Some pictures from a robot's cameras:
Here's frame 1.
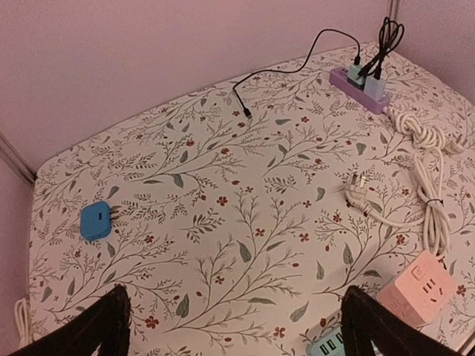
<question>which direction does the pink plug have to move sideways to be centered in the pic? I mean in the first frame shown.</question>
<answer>left</answer>
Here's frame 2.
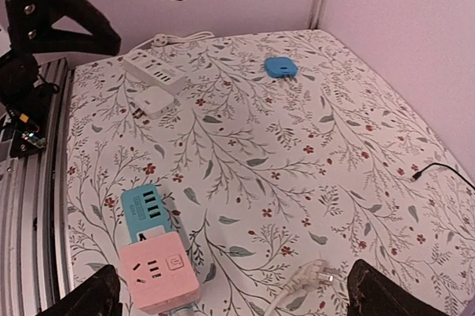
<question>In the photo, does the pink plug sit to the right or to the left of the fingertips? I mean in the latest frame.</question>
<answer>left</answer>
